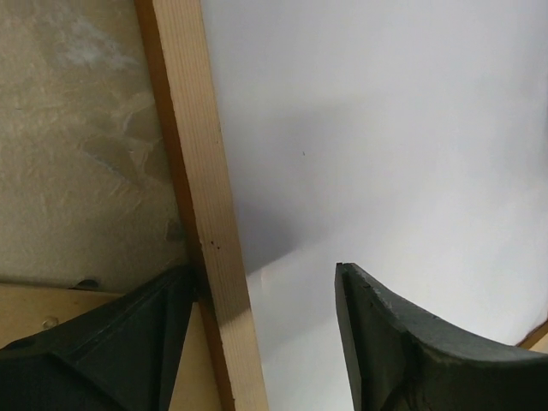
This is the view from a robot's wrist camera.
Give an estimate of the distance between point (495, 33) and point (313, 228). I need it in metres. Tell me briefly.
The distance is about 0.168 m.
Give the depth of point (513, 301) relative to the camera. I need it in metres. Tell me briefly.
Roughly 0.318 m.
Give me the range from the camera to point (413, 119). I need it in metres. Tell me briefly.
0.201 m or so.
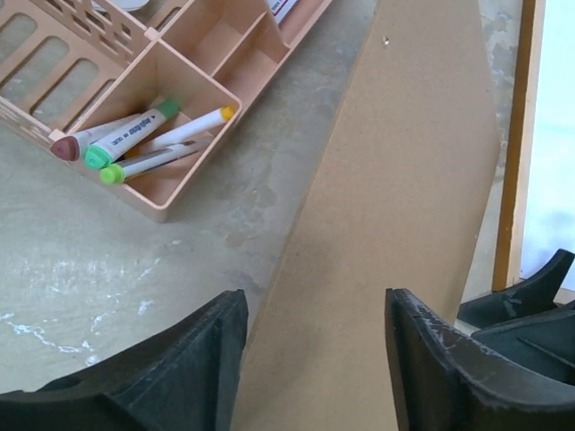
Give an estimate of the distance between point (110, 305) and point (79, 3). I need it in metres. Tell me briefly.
The distance is about 0.200 m.
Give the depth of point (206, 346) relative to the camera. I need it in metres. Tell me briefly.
Roughly 0.104 m.
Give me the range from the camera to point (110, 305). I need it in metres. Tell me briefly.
0.324 m or so.
